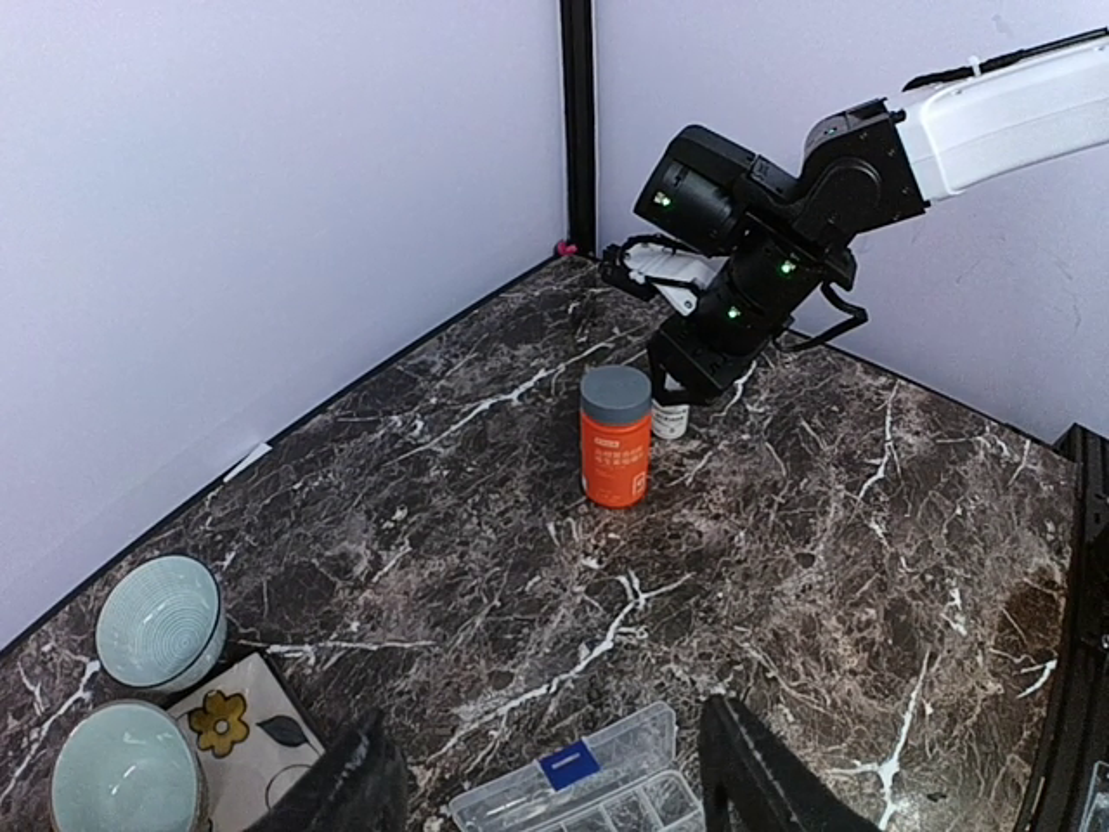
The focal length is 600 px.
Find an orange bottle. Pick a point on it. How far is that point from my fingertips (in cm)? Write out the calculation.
Where the fingertips would meet: pixel (554, 734), depth ≈ 9.2 cm
Orange bottle: pixel (614, 390), depth ≈ 42.1 cm
Forward = object depth - fingertip depth = 42.1 - 9.2 = 32.9 cm
Right of the fingertips ≈ 5.0 cm
Down from the fingertips ≈ -7.4 cm
Total distance = √(forward² + right² + down²) = √(32.9² + 5.0² + (-7.4)²) = 34.1 cm
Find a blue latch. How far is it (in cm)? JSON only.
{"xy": [572, 763], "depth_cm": 25.9}
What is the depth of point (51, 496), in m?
0.402
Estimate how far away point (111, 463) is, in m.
0.446
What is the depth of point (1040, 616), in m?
0.349
